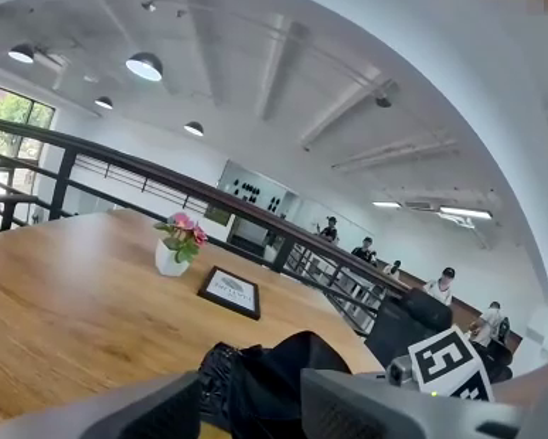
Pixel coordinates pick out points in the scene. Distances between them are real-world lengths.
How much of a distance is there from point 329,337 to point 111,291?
0.539m

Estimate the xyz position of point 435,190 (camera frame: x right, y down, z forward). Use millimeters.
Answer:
(3542, -775, 4302)

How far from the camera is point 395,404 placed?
2.15 inches

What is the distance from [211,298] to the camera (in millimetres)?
424

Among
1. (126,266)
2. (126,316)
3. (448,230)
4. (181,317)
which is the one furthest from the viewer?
(448,230)

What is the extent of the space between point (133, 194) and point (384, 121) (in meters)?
5.842

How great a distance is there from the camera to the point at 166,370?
0.197m

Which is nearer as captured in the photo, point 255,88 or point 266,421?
point 266,421

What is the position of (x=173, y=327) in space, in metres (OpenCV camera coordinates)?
(-0.157, 0.165, 0.281)

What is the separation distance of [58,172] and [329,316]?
148.6 cm

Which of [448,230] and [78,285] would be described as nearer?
[78,285]

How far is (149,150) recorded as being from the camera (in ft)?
17.223

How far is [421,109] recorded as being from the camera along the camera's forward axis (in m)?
2.786

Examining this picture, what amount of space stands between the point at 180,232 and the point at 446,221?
18.927 ft

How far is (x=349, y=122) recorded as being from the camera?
13.858 ft

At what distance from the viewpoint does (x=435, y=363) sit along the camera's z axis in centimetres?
15.9

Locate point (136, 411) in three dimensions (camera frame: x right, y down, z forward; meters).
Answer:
(-0.047, 0.065, 0.046)

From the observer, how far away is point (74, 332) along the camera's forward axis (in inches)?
6.66

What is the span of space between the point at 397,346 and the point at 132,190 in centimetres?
615.2

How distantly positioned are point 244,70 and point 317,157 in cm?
273.8

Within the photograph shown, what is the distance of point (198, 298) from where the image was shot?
41.2 centimetres

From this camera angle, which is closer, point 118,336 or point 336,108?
point 118,336

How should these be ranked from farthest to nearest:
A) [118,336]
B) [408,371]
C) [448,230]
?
[448,230]
[118,336]
[408,371]
